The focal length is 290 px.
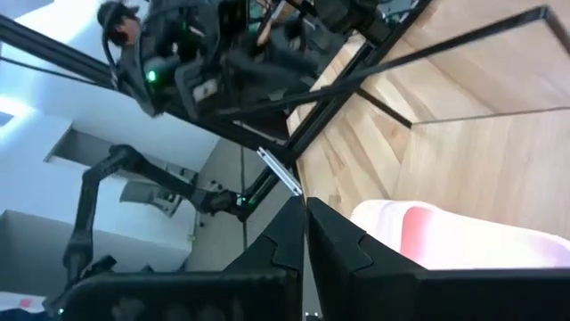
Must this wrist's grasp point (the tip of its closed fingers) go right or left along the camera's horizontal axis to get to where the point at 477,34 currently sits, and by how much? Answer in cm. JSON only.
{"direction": "right", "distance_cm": 13.6}

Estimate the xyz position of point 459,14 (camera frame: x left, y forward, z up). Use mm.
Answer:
(-291, 477, 238)

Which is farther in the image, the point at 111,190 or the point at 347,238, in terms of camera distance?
the point at 111,190

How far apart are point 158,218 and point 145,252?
17.14 inches

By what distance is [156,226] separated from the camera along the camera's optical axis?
11.608 feet

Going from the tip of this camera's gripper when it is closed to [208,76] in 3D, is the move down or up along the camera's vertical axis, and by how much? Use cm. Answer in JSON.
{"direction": "up", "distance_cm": 10.2}

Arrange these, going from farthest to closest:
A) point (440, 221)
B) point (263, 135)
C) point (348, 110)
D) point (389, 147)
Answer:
point (263, 135), point (348, 110), point (389, 147), point (440, 221)

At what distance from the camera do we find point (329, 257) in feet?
0.244

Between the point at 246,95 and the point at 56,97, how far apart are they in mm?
4325

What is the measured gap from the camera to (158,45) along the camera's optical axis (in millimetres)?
329

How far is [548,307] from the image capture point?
0.035m

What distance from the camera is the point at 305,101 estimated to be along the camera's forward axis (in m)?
0.650

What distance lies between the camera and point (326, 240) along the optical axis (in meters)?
0.075

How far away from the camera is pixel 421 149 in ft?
1.277

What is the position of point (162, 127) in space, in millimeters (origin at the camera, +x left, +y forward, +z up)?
(1625, 3871, 417)

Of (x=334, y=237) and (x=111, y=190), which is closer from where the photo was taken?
(x=334, y=237)

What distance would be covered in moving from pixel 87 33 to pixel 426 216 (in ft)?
13.755

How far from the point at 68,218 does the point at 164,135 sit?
4.786 ft

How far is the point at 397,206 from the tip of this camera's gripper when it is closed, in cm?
24.0

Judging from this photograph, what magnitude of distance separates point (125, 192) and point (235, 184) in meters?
1.356

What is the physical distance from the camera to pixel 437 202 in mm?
345

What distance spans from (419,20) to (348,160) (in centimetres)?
30.0

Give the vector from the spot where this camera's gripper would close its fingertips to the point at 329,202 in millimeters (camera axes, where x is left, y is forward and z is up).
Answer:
(-82, 475, -71)

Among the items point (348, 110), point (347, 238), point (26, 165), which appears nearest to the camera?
point (347, 238)

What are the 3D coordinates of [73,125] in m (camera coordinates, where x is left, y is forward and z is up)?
(2.778, 3.790, 0.434)

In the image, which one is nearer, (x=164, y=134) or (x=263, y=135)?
(x=263, y=135)

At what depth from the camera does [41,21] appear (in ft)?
10.657
